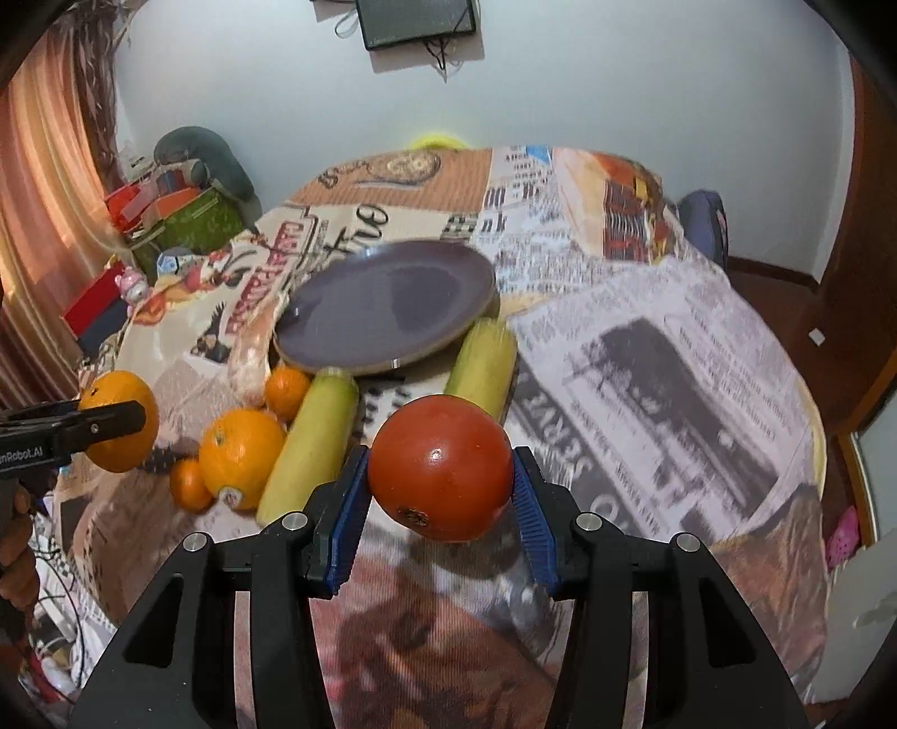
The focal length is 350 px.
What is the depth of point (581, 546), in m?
0.07
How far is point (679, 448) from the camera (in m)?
0.17
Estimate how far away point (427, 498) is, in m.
0.10
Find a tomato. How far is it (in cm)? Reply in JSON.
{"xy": [440, 464], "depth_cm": 9.6}
